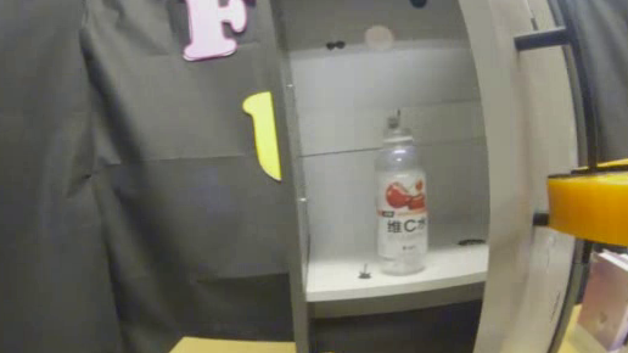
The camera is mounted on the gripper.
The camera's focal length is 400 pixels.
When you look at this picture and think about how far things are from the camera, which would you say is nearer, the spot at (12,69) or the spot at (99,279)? the spot at (12,69)
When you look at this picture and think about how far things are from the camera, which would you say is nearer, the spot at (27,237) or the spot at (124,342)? the spot at (27,237)
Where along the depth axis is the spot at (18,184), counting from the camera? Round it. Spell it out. eighty-five centimetres
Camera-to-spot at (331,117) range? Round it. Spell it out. seventy-eight centimetres
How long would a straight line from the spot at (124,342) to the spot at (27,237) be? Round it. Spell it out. sixty-two centimetres
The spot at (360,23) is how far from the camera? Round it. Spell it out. seventy-five centimetres
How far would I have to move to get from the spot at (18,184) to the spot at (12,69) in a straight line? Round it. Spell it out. forty centimetres
